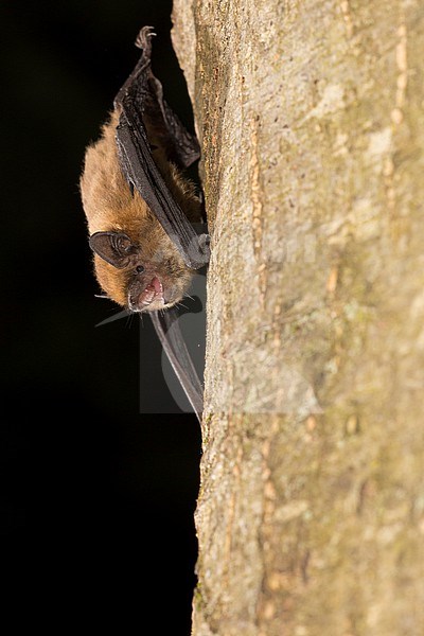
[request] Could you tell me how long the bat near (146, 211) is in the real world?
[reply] 0.072 m.
